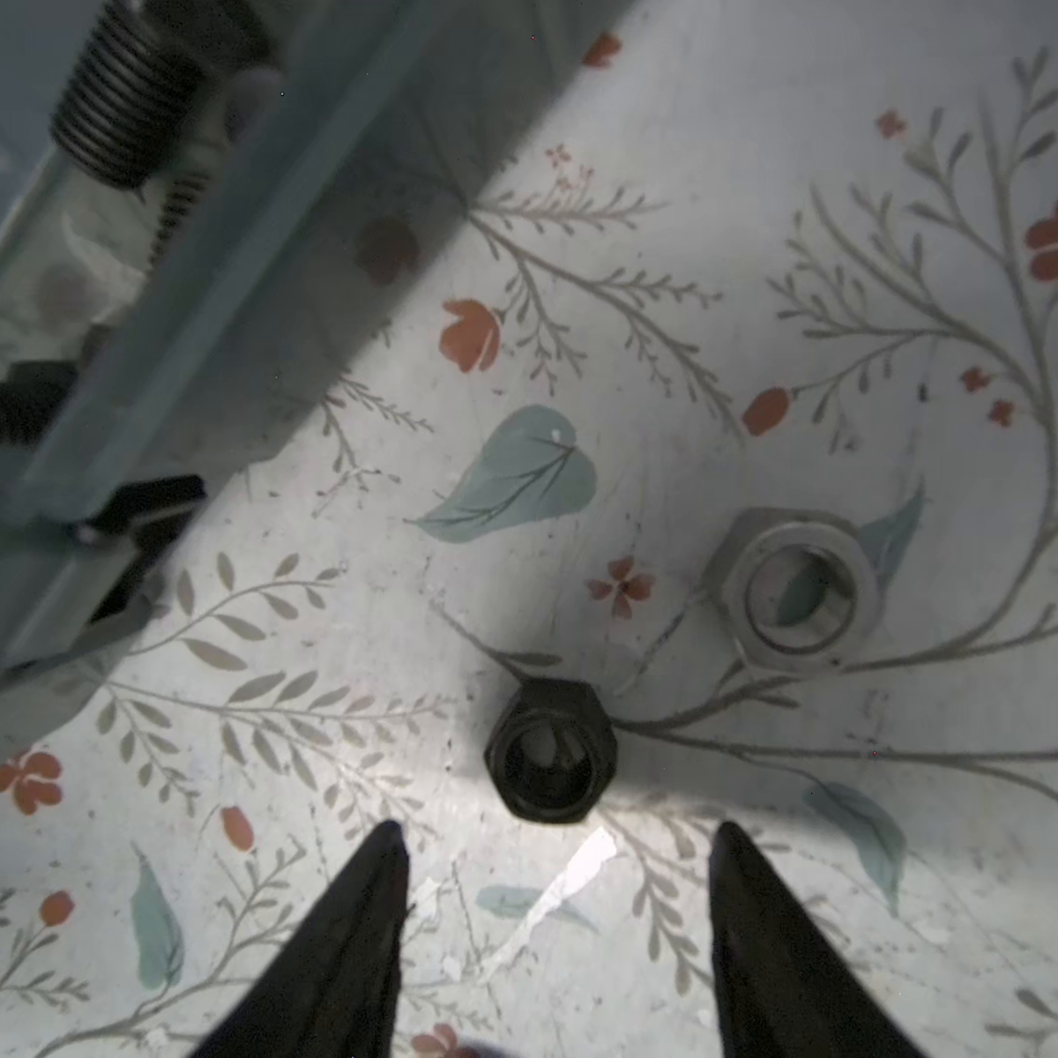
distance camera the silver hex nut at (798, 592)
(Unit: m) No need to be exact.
Approximately 0.10m.
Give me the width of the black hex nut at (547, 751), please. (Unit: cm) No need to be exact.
Approximately 2cm.
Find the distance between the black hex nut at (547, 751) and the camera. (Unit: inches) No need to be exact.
Approximately 4in.
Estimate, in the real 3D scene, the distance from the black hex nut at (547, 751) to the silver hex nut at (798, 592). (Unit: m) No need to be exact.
Approximately 0.05m.
